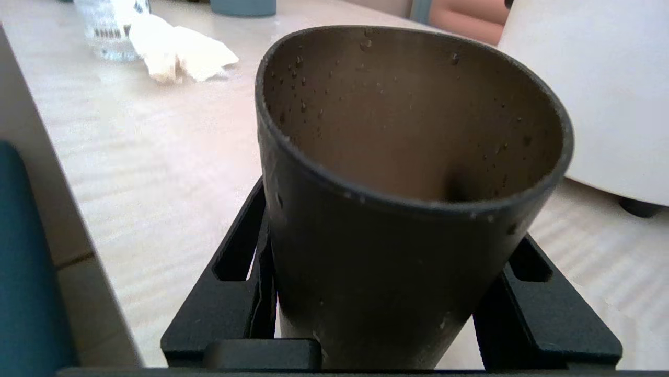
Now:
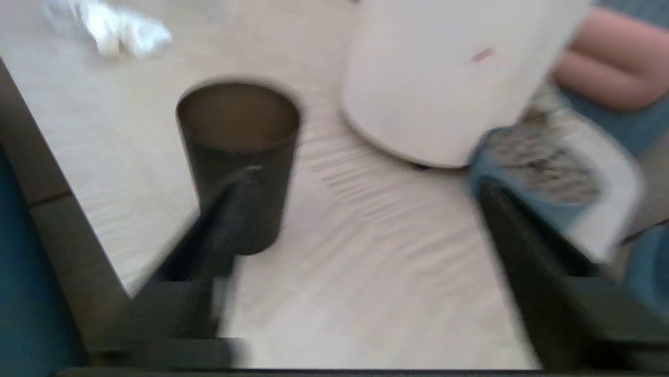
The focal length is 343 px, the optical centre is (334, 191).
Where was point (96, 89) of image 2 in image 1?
[147, 118]
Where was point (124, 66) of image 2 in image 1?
[180, 93]
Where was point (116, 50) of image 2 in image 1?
[171, 72]
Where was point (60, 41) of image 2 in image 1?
[104, 68]
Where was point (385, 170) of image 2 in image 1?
[593, 218]
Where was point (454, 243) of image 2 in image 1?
out of view
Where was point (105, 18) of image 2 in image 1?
[158, 34]
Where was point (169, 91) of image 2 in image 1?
[242, 117]
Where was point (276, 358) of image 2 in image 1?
out of view
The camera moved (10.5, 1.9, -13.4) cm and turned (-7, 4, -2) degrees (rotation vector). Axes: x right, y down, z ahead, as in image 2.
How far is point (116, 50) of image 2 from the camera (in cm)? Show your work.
In image 1: (171, 72)
Lens distortion: small
Corrected for the turn = (171, 72) rotated by (7, -4, 2) degrees = (136, 10)
Disparity in y = 10 − 50 = -40 px
Pixels from centre = 10 − 191 = -181 px
Depth = (focal length × move down − pixels from centre × move ahead) ÷ disparity = (343 × 1.9 − (-181) × (-13.4)) ÷ (-40) = (651.7 − 2425.4) ÷ (-40) = -1773.7 ÷ (-40) = 44.3 cm
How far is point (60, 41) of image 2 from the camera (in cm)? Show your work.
In image 1: (104, 68)
Lens distortion: small
Corrected for the turn = (104, 68) rotated by (7, -4, 2) degrees = (58, 1)
Disparity in y = 1 − 41 = -40 px
Pixels from centre = 1 − 191 = -190 px
Depth = (focal length × move down − pixels from centre × move ahead) ÷ disparity = (343 × 1.9 − (-190) × (-13.4)) ÷ (-40) = (651.7 − 2546) ÷ (-40) = -1894.3 ÷ (-40) = 47.4 cm
